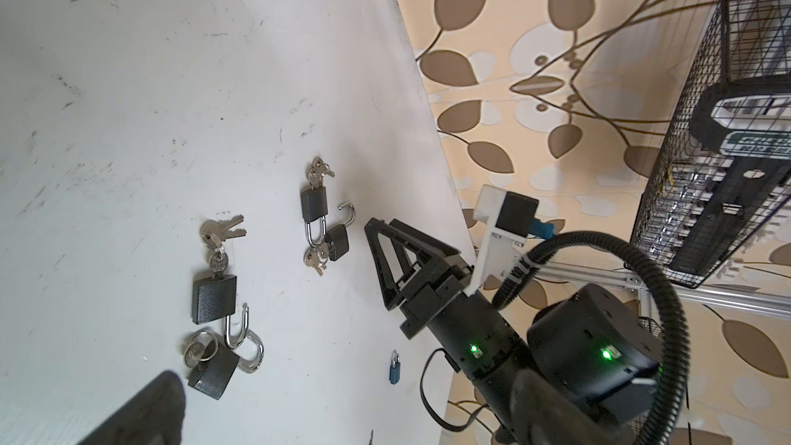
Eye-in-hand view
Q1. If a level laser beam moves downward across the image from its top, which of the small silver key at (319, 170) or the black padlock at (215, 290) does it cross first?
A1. the small silver key

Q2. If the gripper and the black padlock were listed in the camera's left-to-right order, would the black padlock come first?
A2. yes

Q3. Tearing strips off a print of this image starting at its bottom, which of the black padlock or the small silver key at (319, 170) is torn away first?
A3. the black padlock

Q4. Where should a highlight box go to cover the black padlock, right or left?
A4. left

